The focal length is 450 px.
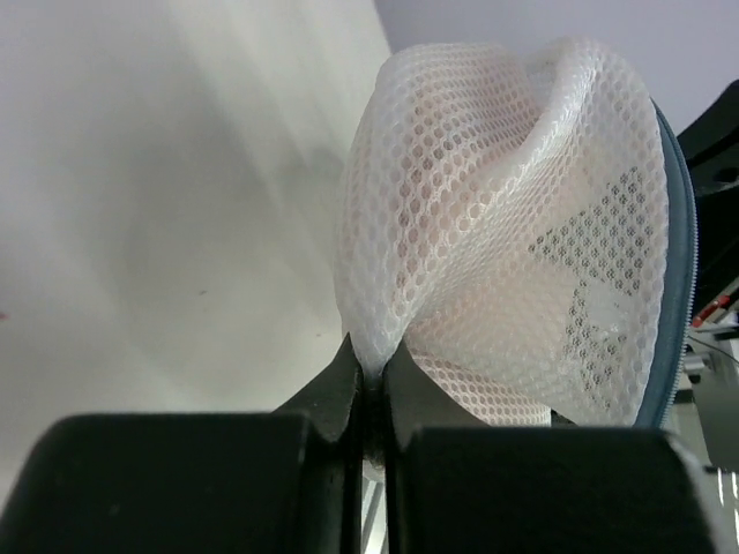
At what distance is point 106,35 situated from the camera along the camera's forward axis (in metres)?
0.20

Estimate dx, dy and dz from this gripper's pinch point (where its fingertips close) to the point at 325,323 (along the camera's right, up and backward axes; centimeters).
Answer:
(-3.3, -1.2, -16.4)

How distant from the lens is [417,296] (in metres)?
0.11

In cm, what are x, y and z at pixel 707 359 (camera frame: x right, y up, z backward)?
(69.1, -16.7, -93.3)

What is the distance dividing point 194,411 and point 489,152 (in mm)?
165

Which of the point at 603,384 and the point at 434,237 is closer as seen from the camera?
the point at 434,237

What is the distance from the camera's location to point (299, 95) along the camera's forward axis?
1.146 feet

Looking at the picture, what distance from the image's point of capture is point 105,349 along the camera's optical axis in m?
0.17

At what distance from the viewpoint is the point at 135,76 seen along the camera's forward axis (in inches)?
8.25

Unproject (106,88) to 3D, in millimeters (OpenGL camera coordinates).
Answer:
(-117, 83, -194)

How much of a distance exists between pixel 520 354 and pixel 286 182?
21.5cm

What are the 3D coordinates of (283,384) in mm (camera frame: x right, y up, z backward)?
(-53, -60, -259)

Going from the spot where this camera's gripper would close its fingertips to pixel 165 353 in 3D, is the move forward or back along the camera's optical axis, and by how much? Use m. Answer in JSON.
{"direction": "forward", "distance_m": 0.044}

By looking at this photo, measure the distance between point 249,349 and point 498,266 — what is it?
0.492ft

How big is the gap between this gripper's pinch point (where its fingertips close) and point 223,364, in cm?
10.6

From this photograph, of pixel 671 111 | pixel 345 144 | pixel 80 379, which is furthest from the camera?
pixel 671 111

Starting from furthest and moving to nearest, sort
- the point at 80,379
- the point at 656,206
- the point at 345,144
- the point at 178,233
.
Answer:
1. the point at 345,144
2. the point at 178,233
3. the point at 80,379
4. the point at 656,206

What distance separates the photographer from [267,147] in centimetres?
29.5

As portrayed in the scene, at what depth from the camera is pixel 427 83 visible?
12.6 centimetres

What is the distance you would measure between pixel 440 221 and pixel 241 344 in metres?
0.16

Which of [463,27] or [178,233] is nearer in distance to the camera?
[178,233]

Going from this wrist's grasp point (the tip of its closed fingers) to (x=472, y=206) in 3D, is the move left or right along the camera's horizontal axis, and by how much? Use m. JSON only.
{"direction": "right", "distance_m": 0.025}

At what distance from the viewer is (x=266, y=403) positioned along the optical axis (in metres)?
0.24

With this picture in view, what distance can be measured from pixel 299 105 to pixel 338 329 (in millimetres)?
173

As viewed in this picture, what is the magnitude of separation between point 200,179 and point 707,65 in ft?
2.06

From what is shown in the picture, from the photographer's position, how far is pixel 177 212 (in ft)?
0.71

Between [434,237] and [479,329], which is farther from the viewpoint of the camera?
[479,329]
